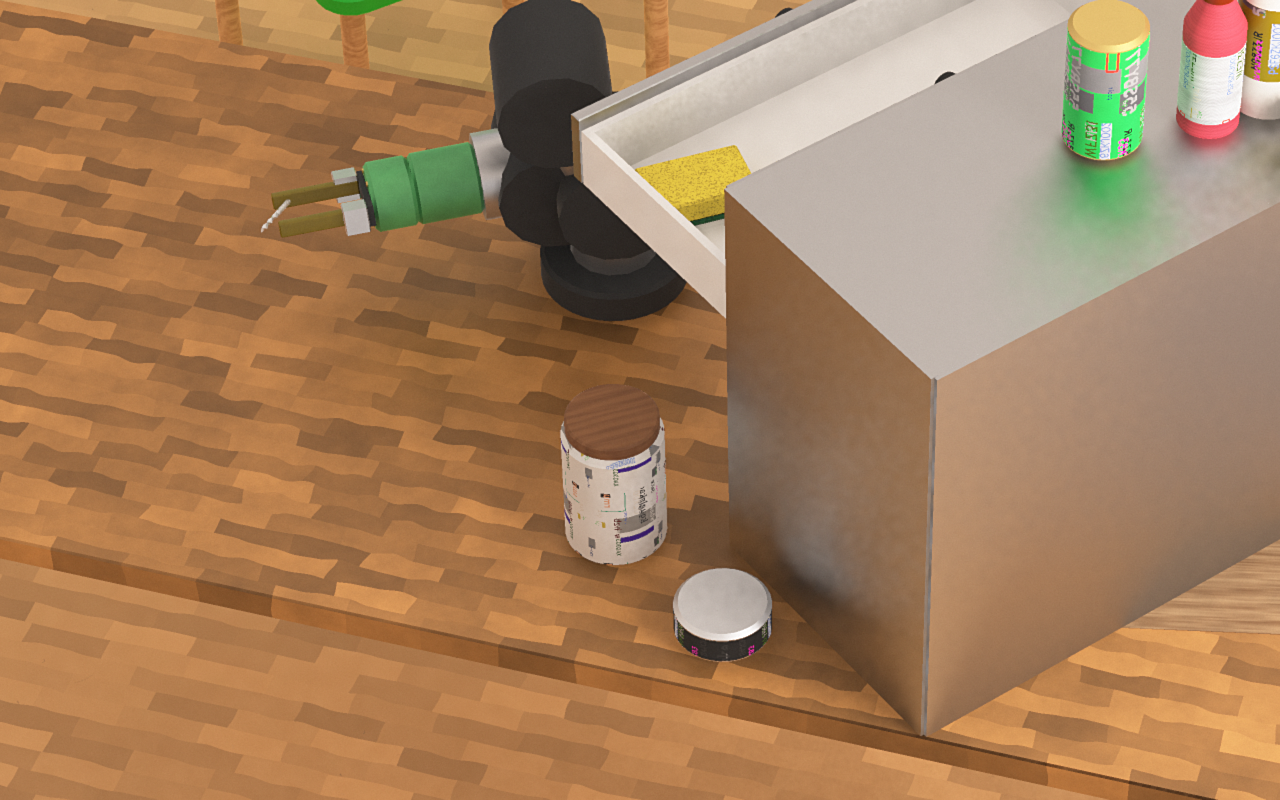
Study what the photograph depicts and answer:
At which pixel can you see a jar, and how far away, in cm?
(614,474), 383.9 cm

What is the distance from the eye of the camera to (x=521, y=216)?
4.097 metres

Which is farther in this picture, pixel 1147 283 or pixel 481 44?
pixel 481 44

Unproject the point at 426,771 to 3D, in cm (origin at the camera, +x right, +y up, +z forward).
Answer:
(-22.5, -39.1, 472.6)

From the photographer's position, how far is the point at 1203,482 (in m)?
3.799

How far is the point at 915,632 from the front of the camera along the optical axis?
12.131 ft

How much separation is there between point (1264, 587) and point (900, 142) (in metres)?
0.538

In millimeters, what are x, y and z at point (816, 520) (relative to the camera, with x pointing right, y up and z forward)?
(148, -101, 3766)

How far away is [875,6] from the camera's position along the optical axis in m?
3.985

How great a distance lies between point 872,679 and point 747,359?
0.298m

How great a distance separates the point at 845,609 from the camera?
3793 millimetres

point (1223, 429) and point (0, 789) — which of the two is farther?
point (0, 789)

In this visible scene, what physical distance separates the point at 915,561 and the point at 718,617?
25.2cm

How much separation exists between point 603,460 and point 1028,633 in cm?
39.1

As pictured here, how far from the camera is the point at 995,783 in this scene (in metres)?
4.695

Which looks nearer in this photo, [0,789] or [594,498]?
[594,498]

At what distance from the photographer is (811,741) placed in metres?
4.742

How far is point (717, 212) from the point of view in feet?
12.639
